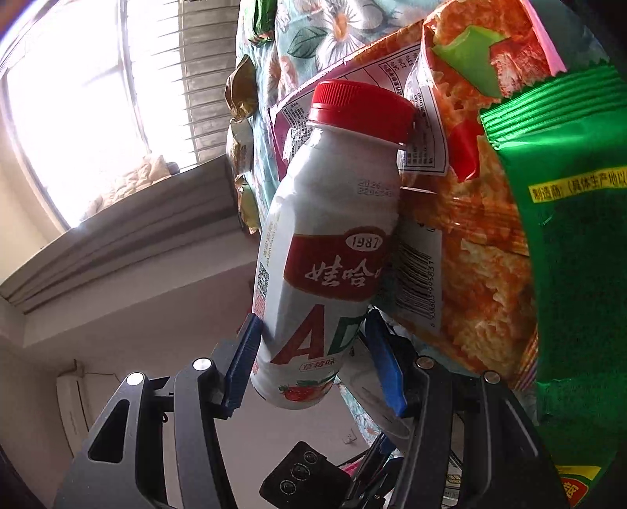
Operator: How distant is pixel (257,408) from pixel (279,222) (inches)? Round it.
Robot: About 67 inches, straight-line.
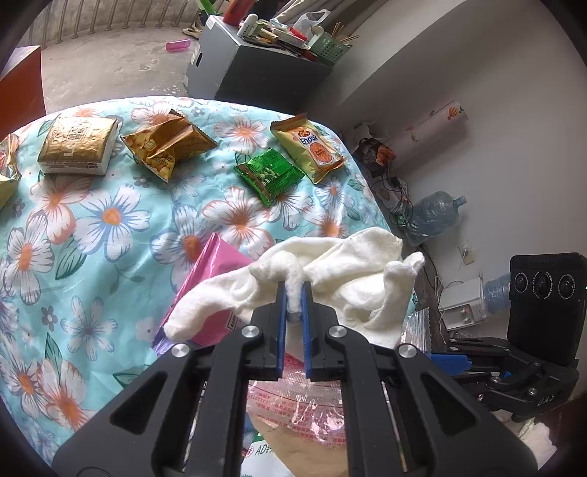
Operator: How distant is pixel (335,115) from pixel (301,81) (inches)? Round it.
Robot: About 13 inches, straight-line.
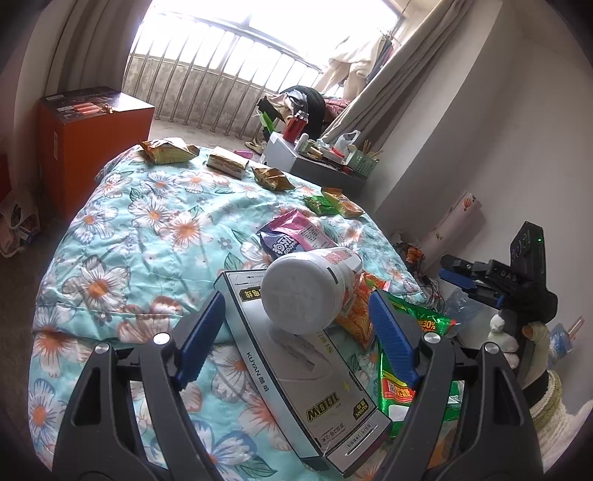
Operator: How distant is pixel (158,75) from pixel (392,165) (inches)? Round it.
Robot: About 82 inches, straight-line.
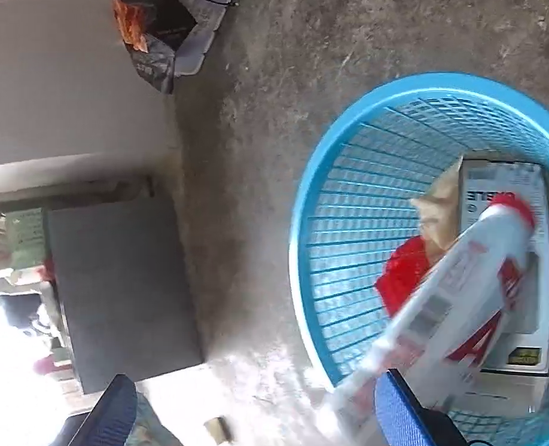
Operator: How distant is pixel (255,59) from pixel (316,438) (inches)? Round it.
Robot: About 30 inches, straight-line.
